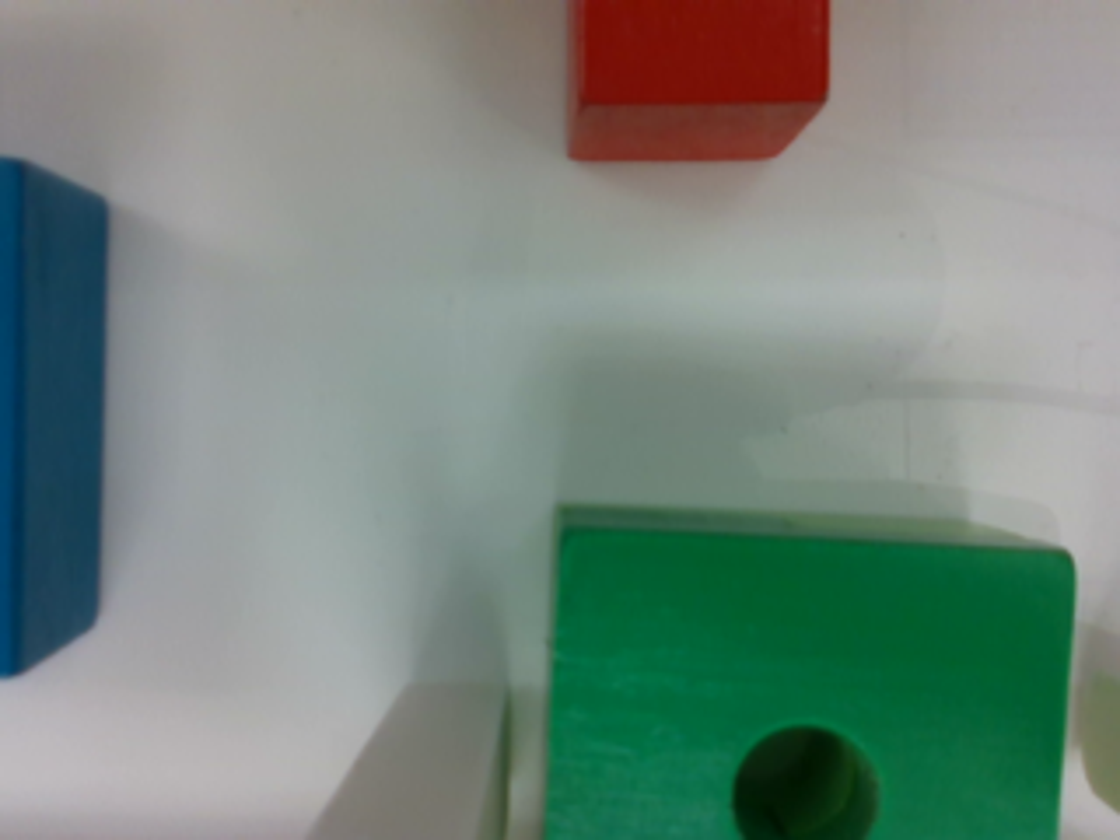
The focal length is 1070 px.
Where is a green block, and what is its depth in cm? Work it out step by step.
Pixel: (768, 677)
Edges: (555, 674), (1066, 693)
Span in the image = sqrt((1066 - 555)^2 + (693 - 674)^2) = 511 px
Actual span ≈ 5.6 cm
Depth = focal length * actual span / span in the image = 1070 * 5.6 / 511 = 11.7 cm
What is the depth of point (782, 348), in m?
0.15
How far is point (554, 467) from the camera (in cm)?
14.8
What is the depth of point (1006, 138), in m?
0.15
